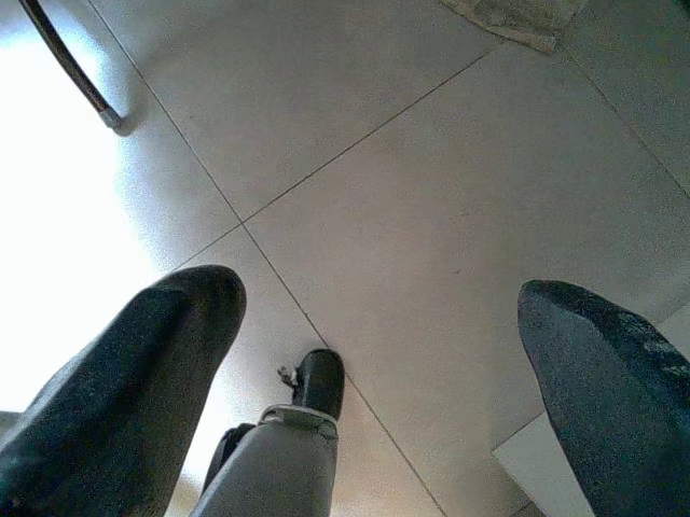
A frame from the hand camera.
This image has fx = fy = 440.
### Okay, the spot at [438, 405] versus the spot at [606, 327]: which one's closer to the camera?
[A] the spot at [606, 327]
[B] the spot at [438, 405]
[A] the spot at [606, 327]

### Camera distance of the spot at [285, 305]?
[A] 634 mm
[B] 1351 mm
[A] 634 mm

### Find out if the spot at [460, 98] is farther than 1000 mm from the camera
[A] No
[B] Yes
[A] No

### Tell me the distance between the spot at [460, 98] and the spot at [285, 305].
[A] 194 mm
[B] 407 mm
[B] 407 mm

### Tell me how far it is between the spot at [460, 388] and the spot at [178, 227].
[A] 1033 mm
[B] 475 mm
[B] 475 mm

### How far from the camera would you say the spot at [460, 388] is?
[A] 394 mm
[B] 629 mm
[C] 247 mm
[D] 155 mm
[B] 629 mm

